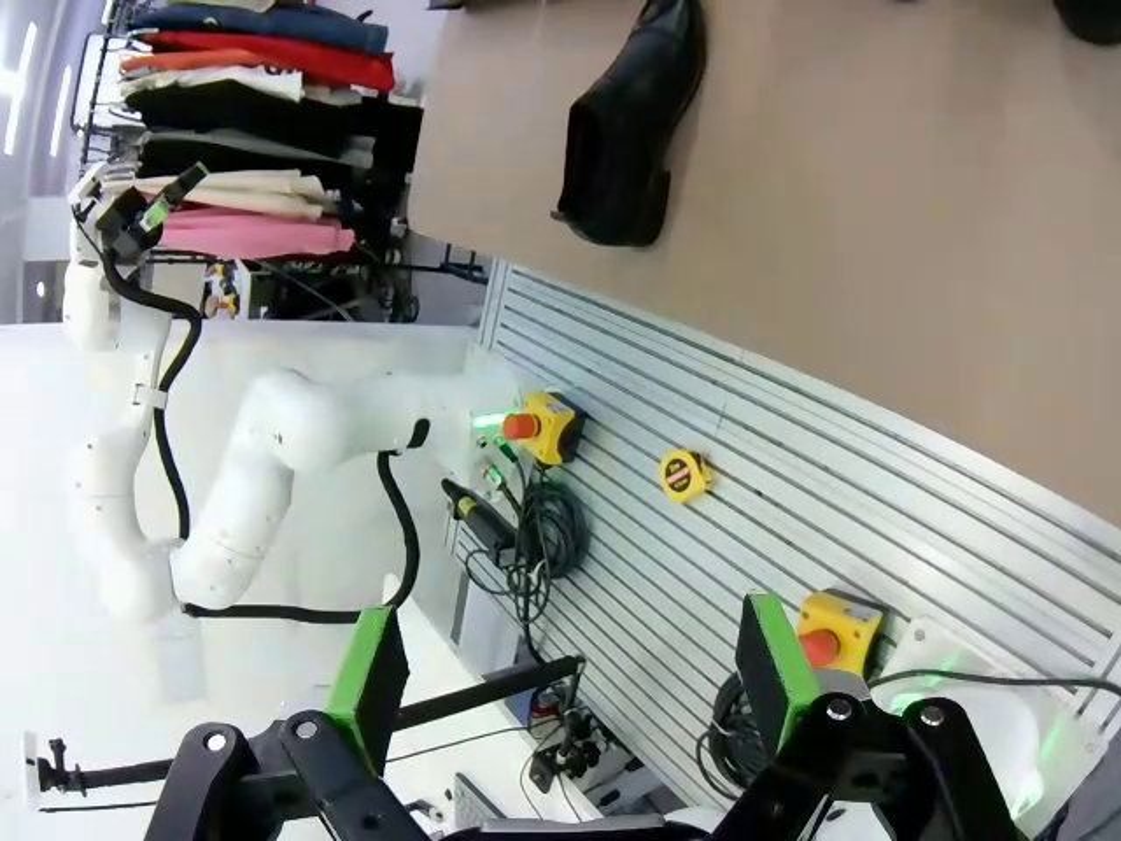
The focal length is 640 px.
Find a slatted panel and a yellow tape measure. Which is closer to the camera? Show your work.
Slatted panel: pixel (790, 524), depth ≈ 63.2 cm
Yellow tape measure: pixel (685, 472), depth ≈ 71.8 cm
Depths: 63.2 < 71.8
Answer: slatted panel
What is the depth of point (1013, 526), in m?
0.443
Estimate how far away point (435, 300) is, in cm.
299.9
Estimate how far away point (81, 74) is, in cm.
193.6
